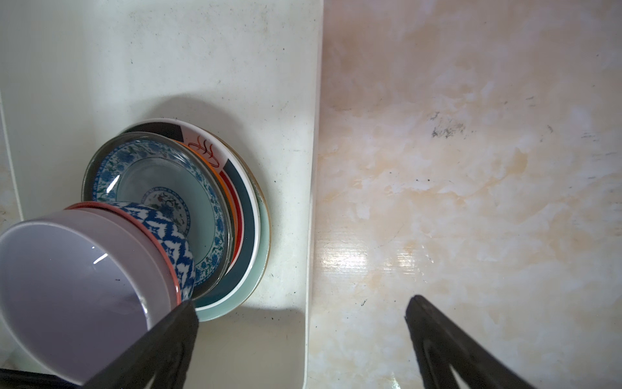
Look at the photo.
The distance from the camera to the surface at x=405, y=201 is 8 inches.
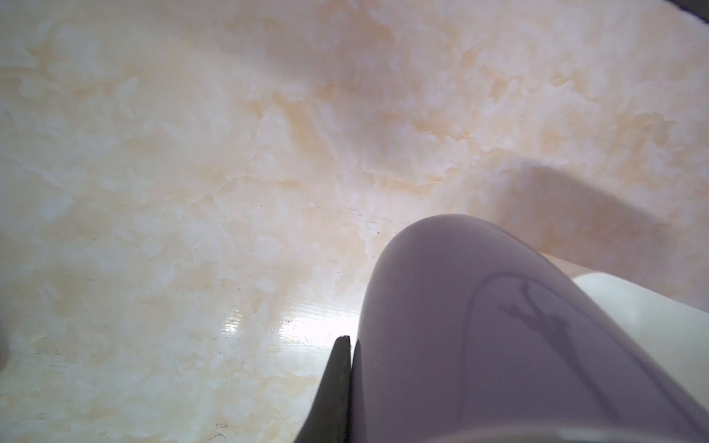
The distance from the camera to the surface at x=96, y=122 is 7 inches.
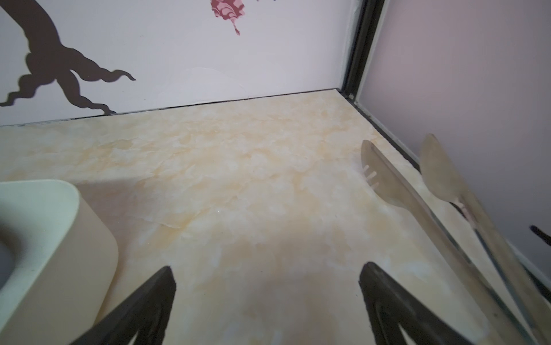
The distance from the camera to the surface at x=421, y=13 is 12 inches.
